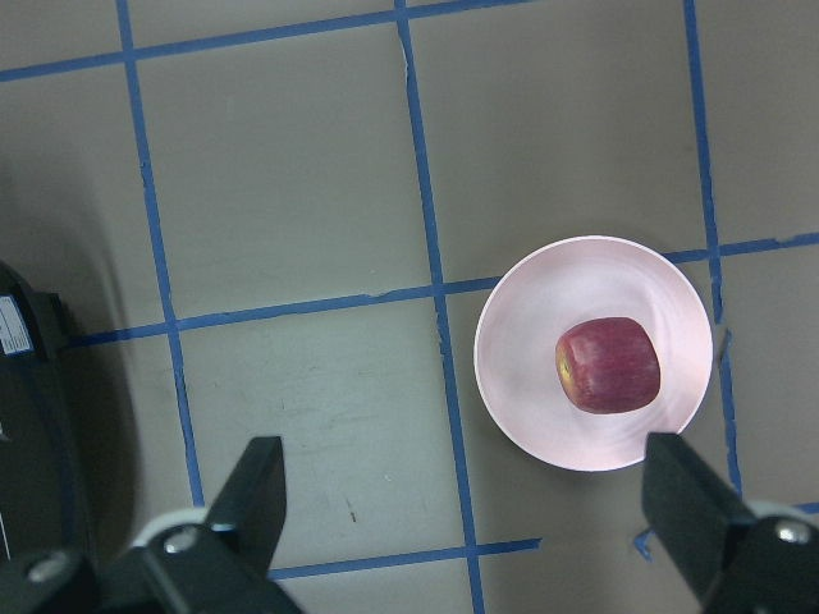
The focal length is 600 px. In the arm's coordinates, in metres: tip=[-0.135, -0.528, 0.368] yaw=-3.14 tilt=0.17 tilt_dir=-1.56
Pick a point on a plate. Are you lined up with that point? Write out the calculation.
Plate: at (538, 409)
Where the gripper would land: (444, 333)
Error right in the picture ~ 0.080 m
Error up in the picture ~ -0.067 m
Picture right, in the arm's axes = (cos(yaw), sin(yaw)) = (cos(-3.14), sin(-3.14)) = (-1.000, -0.002)
Picture up, in the arm's axes = (-sin(yaw), cos(yaw)) = (0.002, -1.000)
Move = error right * picture right + error up * picture up = 0.080 * (-1.000, -0.002) + (-0.067) * (0.002, -1.000) = (-0.080, 0.067) m
Target = tip + move = (-0.135, -0.528) + (-0.080, 0.067) = (-0.215, -0.461) m
Distance to move = sqrt((-0.080)**2 + 0.067**2) = 0.104 m
Lined up (within 0.02 m)? 0.104 >= 0.02, so no
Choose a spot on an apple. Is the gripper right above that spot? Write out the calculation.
Apple: at (611, 366)
Where the gripper would land: (444, 333)
Error right in the picture ~ 0.122 m
Error up in the picture ~ -0.020 m
Picture right, in the arm's axes = (cos(yaw), sin(yaw)) = (cos(-3.14), sin(-3.14)) = (-1.000, -0.002)
Picture up, in the arm's axes = (-sin(yaw), cos(yaw)) = (0.002, -1.000)
Move = error right * picture right + error up * picture up = 0.122 * (-1.000, -0.002) + (-0.020) * (0.002, -1.000) = (-0.122, 0.020) m
Target = tip + move = (-0.135, -0.528) + (-0.122, 0.020) = (-0.257, -0.508) m
Distance to move = sqrt((-0.122)**2 + 0.020**2) = 0.124 m
Lined up (within 0.02 m)? 0.124 >= 0.02, so no
